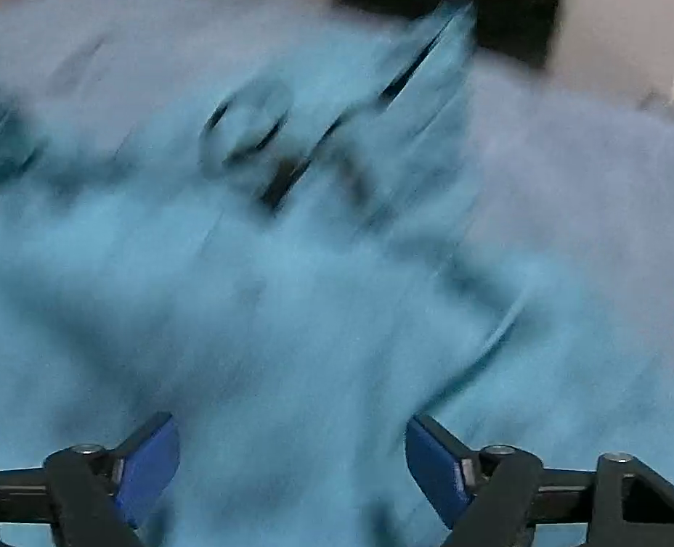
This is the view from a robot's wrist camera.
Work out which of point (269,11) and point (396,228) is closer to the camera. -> point (396,228)
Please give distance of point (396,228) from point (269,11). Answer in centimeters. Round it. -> approx. 63 centimetres
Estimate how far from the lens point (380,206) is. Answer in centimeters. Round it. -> approx. 35 centimetres
